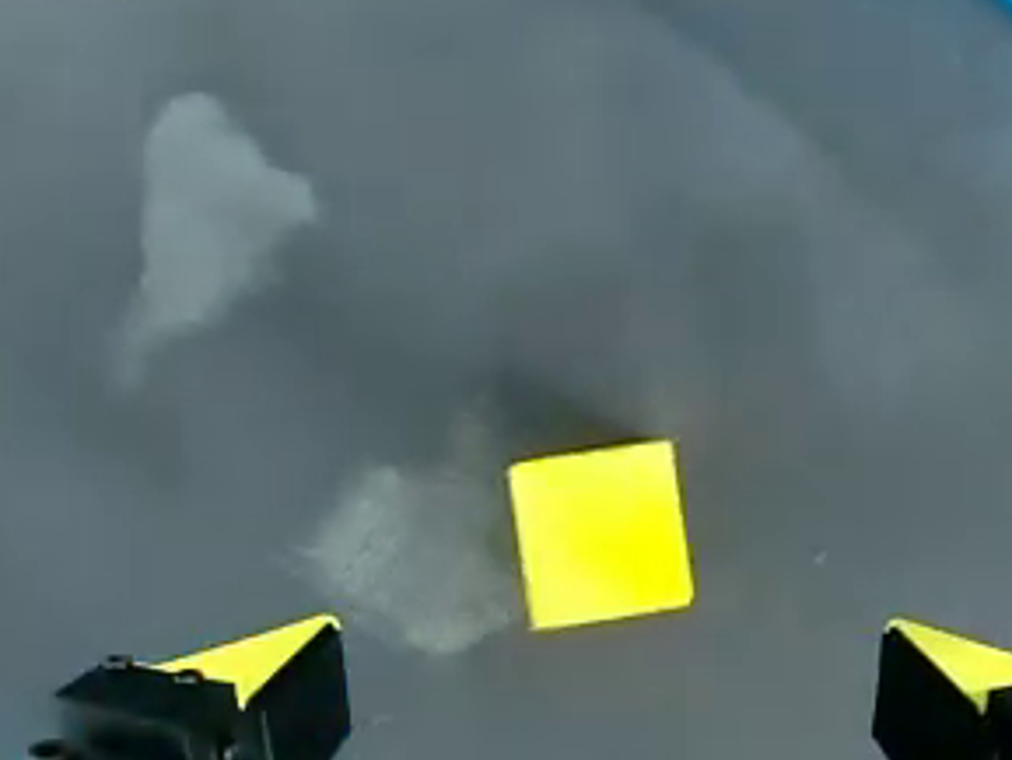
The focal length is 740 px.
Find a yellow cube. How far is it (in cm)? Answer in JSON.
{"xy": [600, 534], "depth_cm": 13.0}
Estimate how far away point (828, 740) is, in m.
0.159
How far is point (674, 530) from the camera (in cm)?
13.1
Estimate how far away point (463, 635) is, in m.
0.157
